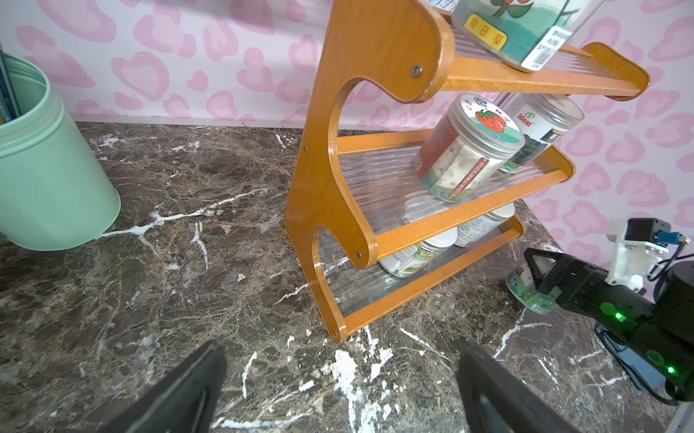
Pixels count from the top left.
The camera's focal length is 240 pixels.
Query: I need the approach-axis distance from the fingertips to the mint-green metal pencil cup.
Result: Around 15.8 cm to go.
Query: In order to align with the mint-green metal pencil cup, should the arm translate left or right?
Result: Left!
